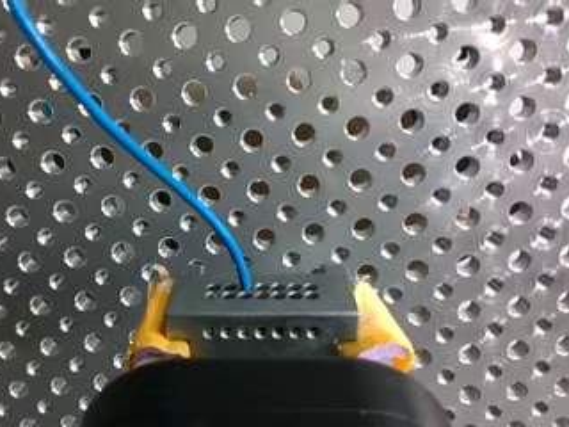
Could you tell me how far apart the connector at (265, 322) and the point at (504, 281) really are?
About 14.0cm apart.
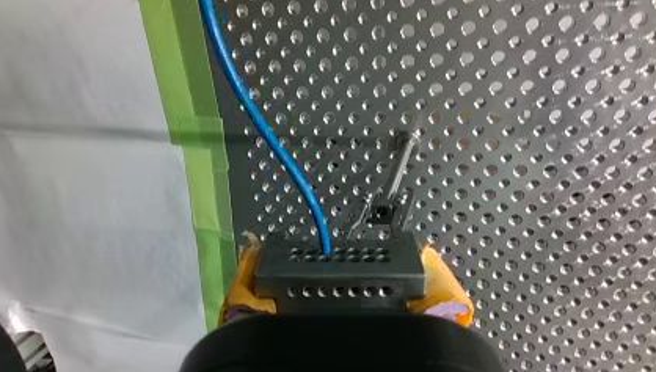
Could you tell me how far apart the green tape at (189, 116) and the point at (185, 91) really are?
About 2.1cm apart.
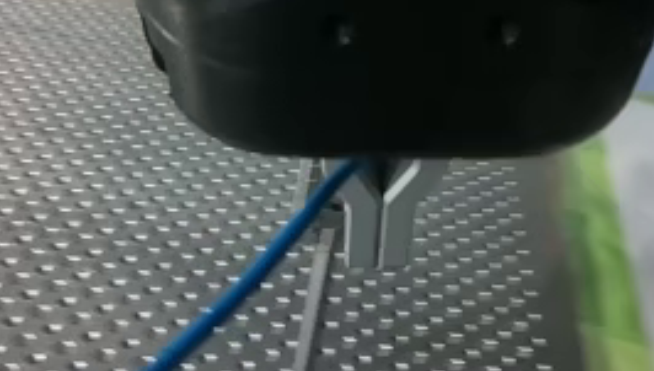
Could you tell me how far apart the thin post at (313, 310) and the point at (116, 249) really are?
About 16.0cm apart.
